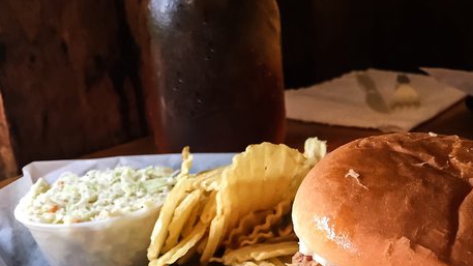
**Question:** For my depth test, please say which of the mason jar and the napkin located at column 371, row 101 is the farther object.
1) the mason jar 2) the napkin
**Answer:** 2

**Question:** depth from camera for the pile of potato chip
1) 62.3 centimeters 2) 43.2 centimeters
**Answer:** 2

